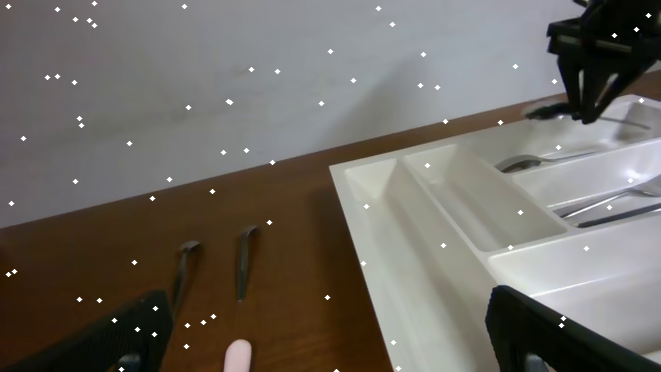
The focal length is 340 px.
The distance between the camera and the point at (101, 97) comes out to 52.7 cm.
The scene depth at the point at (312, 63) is 56.3 cm.
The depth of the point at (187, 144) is 58.5 cm.
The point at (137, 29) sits 49.7 cm from the camera.
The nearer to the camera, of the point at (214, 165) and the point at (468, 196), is the point at (468, 196).
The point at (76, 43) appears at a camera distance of 49.1 cm.
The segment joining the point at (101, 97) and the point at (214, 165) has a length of 20.1 cm.
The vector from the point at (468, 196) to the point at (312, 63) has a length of 33.2 cm.
